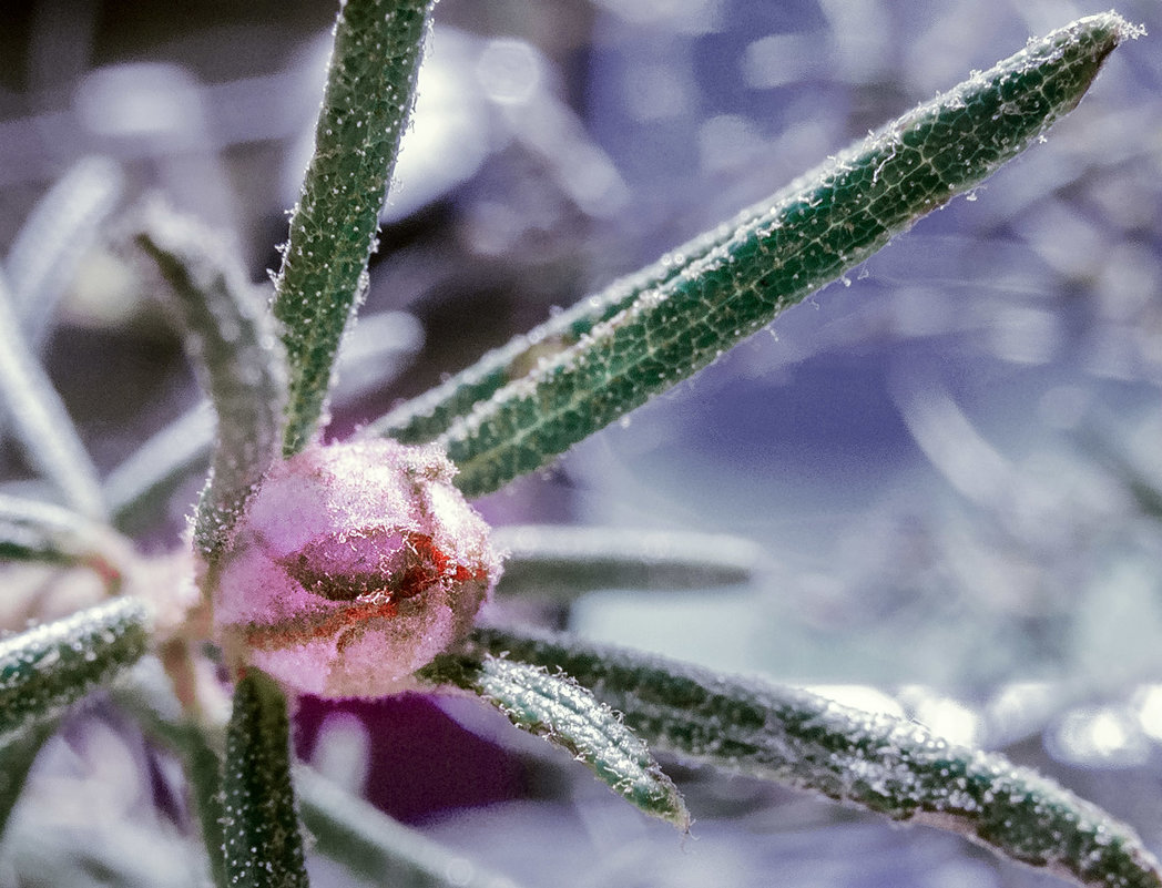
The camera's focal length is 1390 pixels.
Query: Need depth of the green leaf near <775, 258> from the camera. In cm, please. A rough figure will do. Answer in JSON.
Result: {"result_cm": 3}
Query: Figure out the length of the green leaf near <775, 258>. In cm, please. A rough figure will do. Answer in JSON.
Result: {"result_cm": 2}
